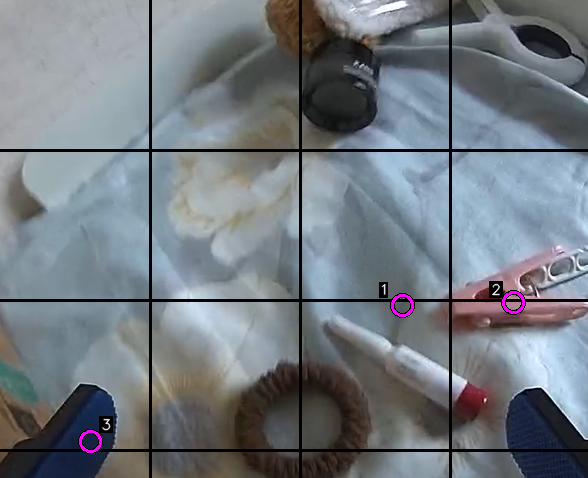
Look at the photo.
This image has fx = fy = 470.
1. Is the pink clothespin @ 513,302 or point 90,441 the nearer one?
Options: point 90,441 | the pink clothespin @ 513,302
point 90,441
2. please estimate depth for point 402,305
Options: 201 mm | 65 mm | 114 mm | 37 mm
201 mm
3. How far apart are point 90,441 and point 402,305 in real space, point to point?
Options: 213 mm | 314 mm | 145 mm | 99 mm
145 mm
